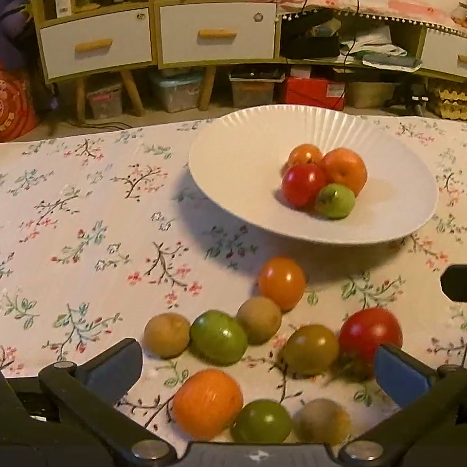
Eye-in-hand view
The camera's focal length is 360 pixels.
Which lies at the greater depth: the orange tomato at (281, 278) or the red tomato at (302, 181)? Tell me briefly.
Looks like the red tomato.
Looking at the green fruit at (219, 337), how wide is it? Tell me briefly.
Roughly 1.3 inches.
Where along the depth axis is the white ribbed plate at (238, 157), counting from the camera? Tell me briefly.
Estimated at 12.4 inches.
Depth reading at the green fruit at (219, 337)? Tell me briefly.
7.8 inches.
